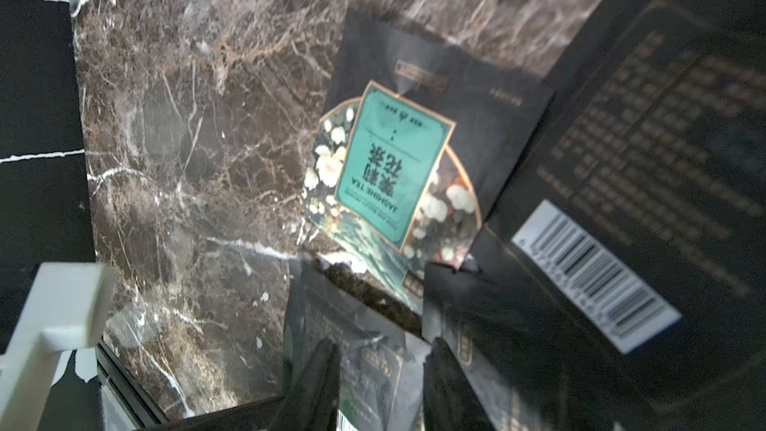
Please give the horizontal and the vertical move that line up the jaws with the dark bag at pixel column 360, row 367. No need to be exact.
To line the gripper up with the dark bag at pixel column 360, row 367, it should move 1 cm left and 4 cm down.
Would the jaws have to travel up or down in the wrist-cam image to be aimed directly at the teal-labelled jasmine bag at pixel column 393, row 166?
To face the teal-labelled jasmine bag at pixel column 393, row 166 head-on, the arm should shift in its camera frame up.
From the tips of the fingers, how far forward along the approach axis is the teal-labelled jasmine bag at pixel column 393, row 166? No need to be exact.
The fingertips would draw level with the teal-labelled jasmine bag at pixel column 393, row 166 after a forward move of 4 cm.
Forward distance along the approach axis, fingertips to the dark bag at pixel column 360, row 367? No need to be exact.
Ignoring sideways offset, the dark bag at pixel column 360, row 367 is ahead of the fingertips along the gripper's axis by 2 cm.
